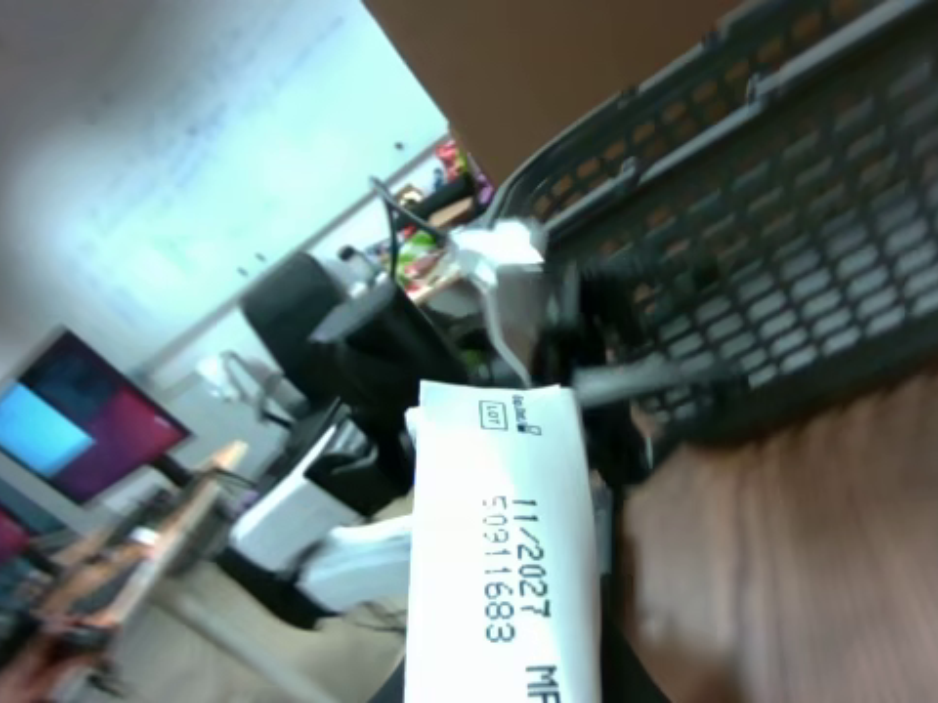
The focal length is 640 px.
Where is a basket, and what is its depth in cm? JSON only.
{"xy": [800, 166], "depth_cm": 43.8}
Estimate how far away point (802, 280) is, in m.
0.494
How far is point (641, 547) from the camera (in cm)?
56.5
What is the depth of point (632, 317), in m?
0.399
